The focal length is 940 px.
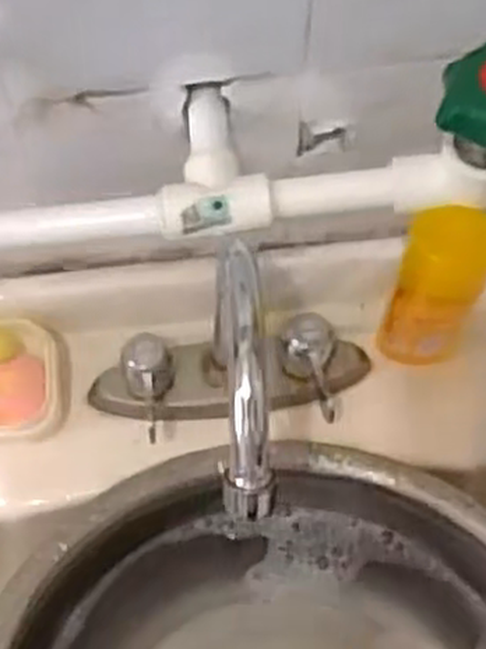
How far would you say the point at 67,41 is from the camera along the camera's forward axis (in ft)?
1.495

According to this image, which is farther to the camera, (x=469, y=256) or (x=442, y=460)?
(x=442, y=460)

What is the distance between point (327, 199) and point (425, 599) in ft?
0.943

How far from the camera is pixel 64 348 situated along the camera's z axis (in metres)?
0.624

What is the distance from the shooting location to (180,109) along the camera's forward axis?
1.653 feet

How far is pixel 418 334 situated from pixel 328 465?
99 millimetres

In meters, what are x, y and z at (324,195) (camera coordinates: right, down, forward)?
(0.039, -0.063, 0.476)

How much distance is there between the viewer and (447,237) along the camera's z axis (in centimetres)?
47.6

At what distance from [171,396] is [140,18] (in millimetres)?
239

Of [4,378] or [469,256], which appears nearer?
[469,256]

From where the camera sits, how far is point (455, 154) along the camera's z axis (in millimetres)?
459

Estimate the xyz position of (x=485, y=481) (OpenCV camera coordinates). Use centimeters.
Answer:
(16.2, 10.7, 64.1)

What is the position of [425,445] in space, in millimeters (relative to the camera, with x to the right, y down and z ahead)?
(116, 79, 611)

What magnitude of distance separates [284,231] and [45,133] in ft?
0.611

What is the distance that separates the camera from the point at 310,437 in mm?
618

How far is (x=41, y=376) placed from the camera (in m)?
0.600

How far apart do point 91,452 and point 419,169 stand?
280 millimetres

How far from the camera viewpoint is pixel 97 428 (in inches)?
24.25

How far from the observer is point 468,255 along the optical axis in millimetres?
480

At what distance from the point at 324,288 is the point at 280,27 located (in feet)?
0.707
